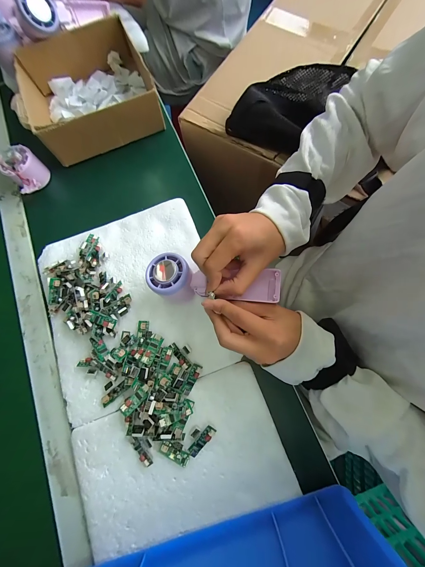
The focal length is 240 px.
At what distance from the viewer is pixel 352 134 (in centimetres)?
28.1

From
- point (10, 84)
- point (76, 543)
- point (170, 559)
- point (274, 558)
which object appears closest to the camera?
point (274, 558)

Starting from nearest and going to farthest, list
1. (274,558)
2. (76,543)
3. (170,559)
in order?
(274,558), (170,559), (76,543)

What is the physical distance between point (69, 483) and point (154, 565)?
0.455 ft

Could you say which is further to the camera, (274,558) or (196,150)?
(196,150)

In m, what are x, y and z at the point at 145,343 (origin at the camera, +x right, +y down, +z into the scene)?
(-0.090, 0.081, 0.317)

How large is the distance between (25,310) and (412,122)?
52.6cm

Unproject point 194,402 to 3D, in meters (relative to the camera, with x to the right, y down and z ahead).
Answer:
(-0.023, 0.153, 0.304)

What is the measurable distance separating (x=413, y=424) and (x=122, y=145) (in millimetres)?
579

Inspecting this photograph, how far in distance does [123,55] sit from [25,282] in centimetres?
46.0

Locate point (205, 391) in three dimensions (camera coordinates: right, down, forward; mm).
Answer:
(-10, 142, 309)

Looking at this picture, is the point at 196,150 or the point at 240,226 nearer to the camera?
the point at 240,226

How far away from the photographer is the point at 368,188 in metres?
0.368

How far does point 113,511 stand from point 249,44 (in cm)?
79.5

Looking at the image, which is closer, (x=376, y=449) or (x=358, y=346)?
(x=376, y=449)

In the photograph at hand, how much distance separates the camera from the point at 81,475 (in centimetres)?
29.3

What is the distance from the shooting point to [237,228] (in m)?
0.239

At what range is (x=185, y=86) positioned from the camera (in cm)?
74.1

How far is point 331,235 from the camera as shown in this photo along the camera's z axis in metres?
0.429

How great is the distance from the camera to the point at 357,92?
26.9cm

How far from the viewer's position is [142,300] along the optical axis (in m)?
0.344

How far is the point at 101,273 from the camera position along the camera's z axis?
0.353m

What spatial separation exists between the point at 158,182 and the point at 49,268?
0.269m
